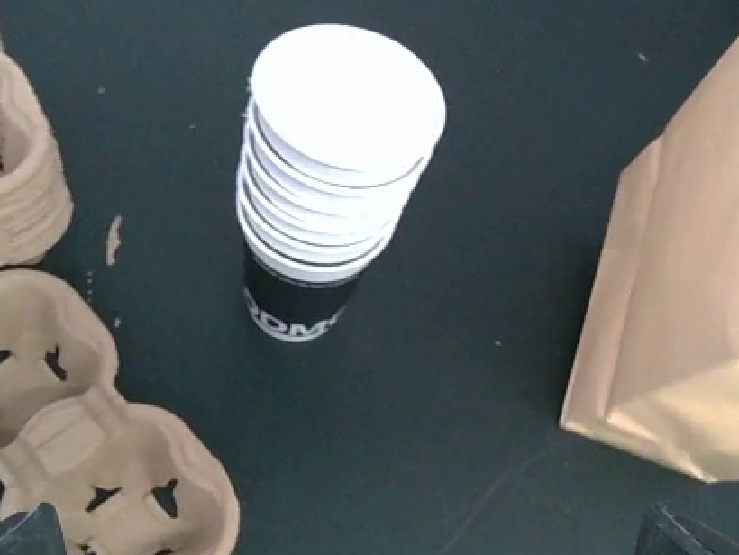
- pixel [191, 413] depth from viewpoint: 425 mm
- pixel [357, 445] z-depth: 437 mm
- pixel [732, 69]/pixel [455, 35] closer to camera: pixel [732, 69]
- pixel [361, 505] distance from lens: 418 mm
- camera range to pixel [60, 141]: 510 mm
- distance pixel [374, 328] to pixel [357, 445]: 85 mm
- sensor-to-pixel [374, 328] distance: 485 mm
